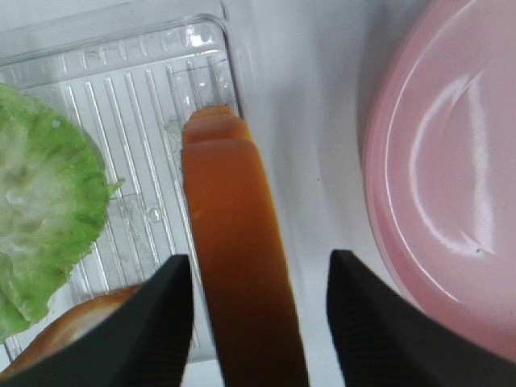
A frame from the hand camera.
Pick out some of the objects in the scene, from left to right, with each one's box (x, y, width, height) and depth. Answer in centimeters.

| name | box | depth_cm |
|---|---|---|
| clear plastic tray | [0, 1, 238, 359] | 21.1 |
| green lettuce leaf | [0, 84, 113, 258] | 20.9 |
| pink plate | [364, 0, 152, 360] | 20.6 |

